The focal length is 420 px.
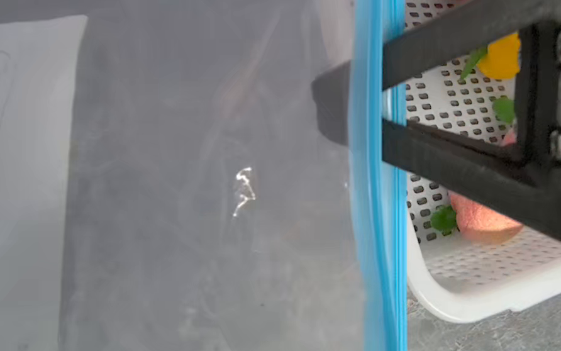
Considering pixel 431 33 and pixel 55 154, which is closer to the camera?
pixel 431 33

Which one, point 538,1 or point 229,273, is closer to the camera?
point 538,1

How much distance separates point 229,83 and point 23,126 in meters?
0.12

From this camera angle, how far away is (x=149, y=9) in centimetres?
33.5

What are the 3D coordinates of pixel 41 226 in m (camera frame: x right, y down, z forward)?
(-0.130, 0.028, 0.284)

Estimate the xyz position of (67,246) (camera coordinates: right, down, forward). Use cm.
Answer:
(-11.7, 3.9, 28.3)

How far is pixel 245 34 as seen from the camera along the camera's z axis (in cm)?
34.6

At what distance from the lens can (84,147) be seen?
30.0 centimetres

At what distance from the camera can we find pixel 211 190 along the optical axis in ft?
1.01

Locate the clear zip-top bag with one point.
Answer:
(170, 243)

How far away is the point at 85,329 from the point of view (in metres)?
0.27

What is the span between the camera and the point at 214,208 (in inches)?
11.97

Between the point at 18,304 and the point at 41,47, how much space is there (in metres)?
0.15

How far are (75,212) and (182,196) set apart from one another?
5.8 centimetres

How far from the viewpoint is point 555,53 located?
83mm

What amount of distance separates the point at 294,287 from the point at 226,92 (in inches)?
5.52

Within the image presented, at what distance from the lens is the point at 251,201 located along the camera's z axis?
310mm
